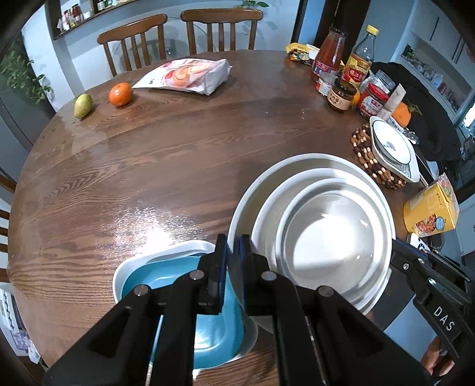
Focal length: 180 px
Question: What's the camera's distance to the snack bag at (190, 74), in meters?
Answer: About 0.303 m from the camera.

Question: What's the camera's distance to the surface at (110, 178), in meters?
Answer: About 0.249 m from the camera.

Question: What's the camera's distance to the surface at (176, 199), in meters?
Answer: About 0.243 m from the camera.

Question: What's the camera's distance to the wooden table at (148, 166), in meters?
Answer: About 0.263 m from the camera.

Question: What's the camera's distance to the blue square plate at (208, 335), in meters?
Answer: About 0.156 m from the camera.

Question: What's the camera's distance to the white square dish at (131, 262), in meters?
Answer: About 0.173 m from the camera.

